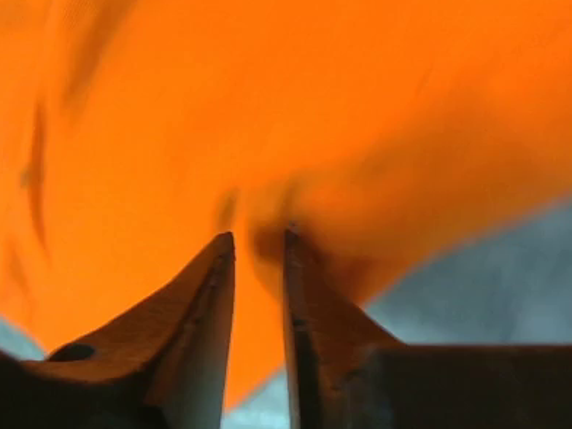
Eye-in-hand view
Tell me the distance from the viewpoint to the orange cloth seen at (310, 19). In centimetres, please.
11.6 cm
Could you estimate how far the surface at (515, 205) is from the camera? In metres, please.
0.116 m
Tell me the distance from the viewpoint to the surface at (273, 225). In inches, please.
6.0 in
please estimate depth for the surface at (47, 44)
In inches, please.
6.2 in
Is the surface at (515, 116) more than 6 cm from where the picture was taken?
Yes
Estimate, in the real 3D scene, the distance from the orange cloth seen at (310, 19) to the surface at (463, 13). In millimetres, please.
31 mm
